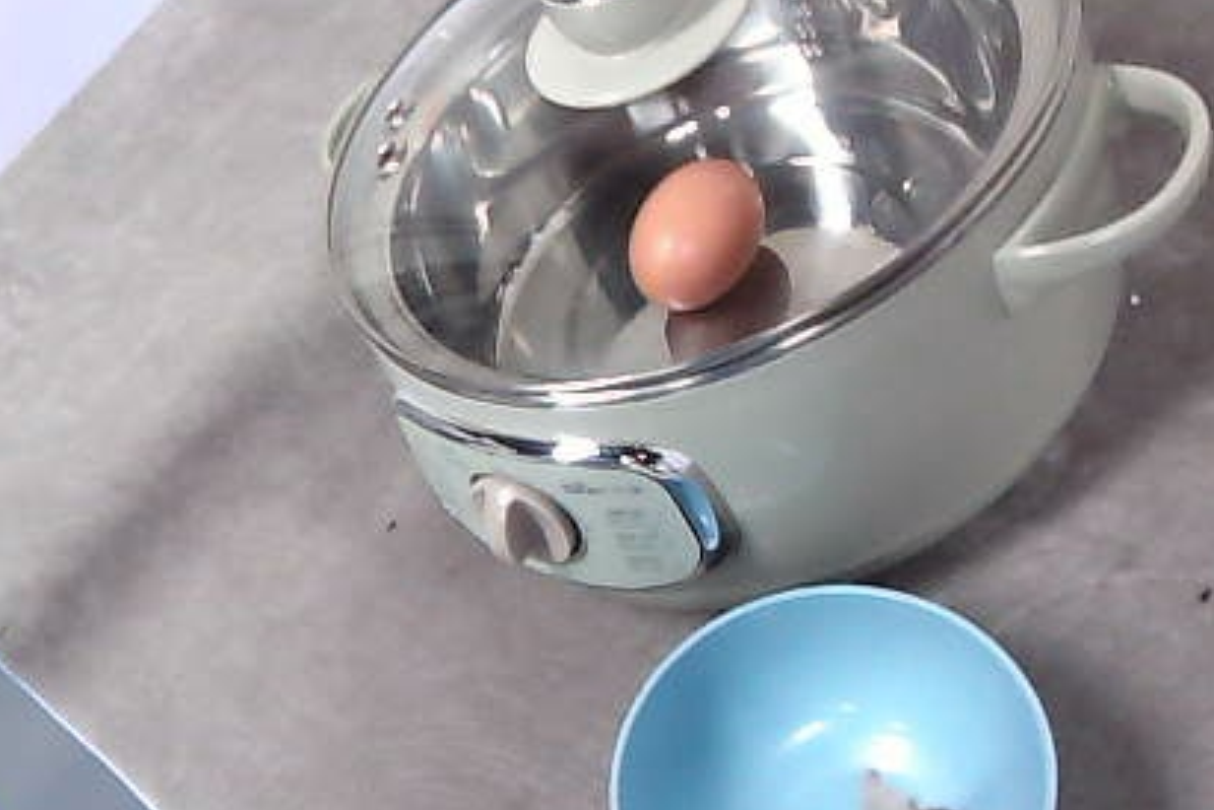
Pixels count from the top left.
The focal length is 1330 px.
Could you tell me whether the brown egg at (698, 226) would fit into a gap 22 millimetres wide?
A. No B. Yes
A
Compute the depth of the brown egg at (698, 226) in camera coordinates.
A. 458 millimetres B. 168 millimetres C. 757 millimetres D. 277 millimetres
A
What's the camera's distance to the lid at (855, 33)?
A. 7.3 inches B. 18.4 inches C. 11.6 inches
B
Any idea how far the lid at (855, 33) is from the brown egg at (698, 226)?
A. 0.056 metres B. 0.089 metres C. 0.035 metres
B
